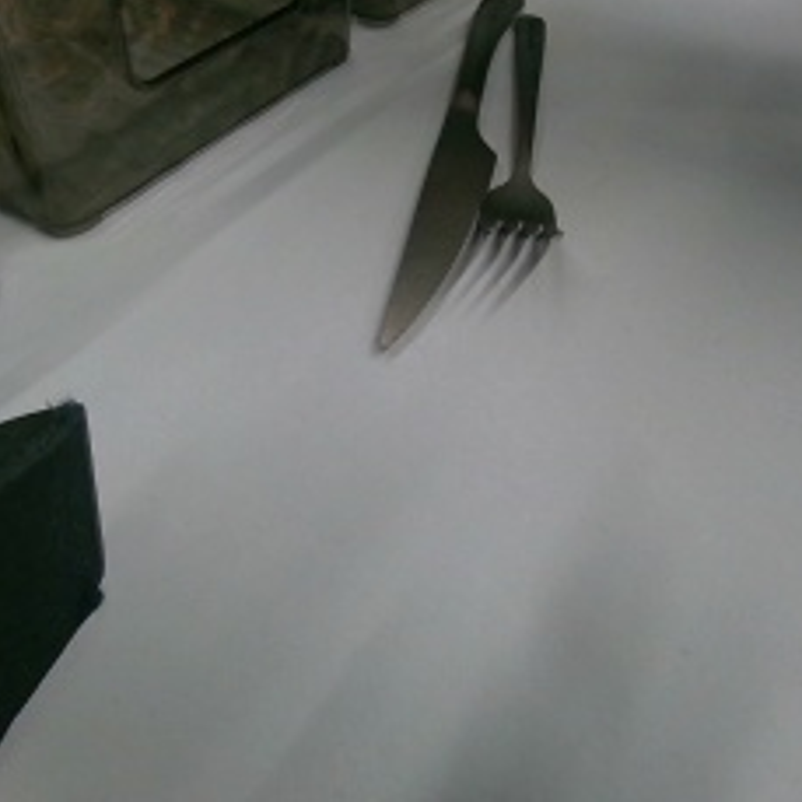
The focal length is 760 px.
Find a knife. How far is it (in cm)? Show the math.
Position in the image: (464, 162)
Endpoints: (432, 166), (489, 183)
Size in pixels = sqrt((489 - 432)^2 + (183 - 166)^2) = 59 px
Real size ≈ 2.0 cm
Distance from the camera = focal length * real size / size in pixels = 760 * 2.0 / 59 = 25.8 cm
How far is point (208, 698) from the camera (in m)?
0.139
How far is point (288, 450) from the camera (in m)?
0.177
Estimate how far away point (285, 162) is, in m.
0.255
